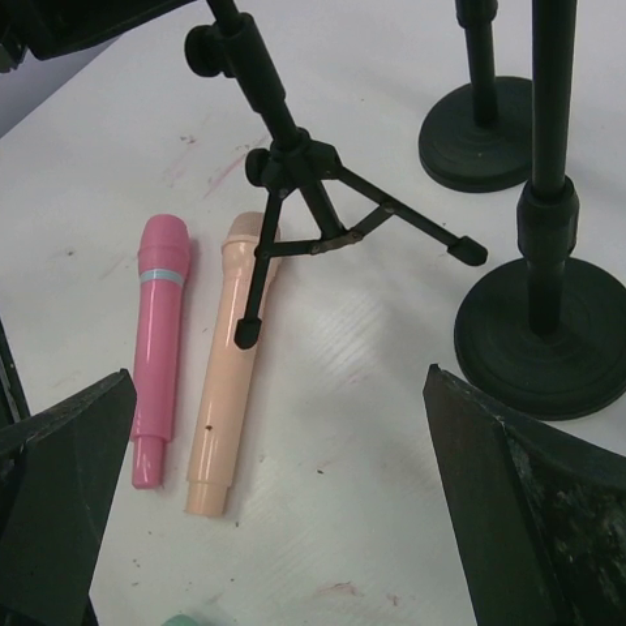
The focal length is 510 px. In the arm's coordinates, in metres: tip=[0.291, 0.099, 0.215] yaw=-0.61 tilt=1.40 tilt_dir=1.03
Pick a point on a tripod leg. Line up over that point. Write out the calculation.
Tripod leg: at (248, 329)
Where the gripper would land: (406, 500)
Gap right in the image ≈ -0.078 m
Gap up in the image ≈ 0.099 m
Image right, in the arm's axes = (cos(yaw), sin(yaw)) = (cos(-0.61), sin(-0.61)) = (0.820, -0.573)
Image up, in the arm's axes = (-sin(yaw), cos(yaw)) = (0.573, 0.820)
Move = gap right × image right + gap up × image up = -0.078 × (0.820, -0.573) + 0.099 × (0.573, 0.820) = (-0.007, 0.126) m
Target = tip + move = (0.291, 0.099) + (-0.007, 0.126) = (0.284, 0.225) m
Length of the move = √((-0.007)² + 0.126²) = 0.126 m
Lined up before the move (within 0.02 m)? 0.126 ≥ 0.02, so no
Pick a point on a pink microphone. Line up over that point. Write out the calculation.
Pink microphone: at (163, 244)
Where the gripper would land: (406, 500)
Gap right in the image ≈ -0.178 m
Gap up in the image ≈ 0.217 m
Image right, in the arm's axes = (cos(yaw), sin(yaw)) = (cos(-0.61), sin(-0.61)) = (0.820, -0.573)
Image up, in the arm's axes = (-sin(yaw), cos(yaw)) = (0.573, 0.820)
Move = gap right × image right + gap up × image up = -0.178 × (0.820, -0.573) + 0.217 × (0.573, 0.820) = (-0.022, 0.280) m
Target = tip + move = (0.291, 0.099) + (-0.022, 0.280) = (0.269, 0.379) m
Length of the move = √((-0.022)² + 0.280²) = 0.281 m
Lined up before the move (within 0.02 m)? 0.281 ≥ 0.02, so no
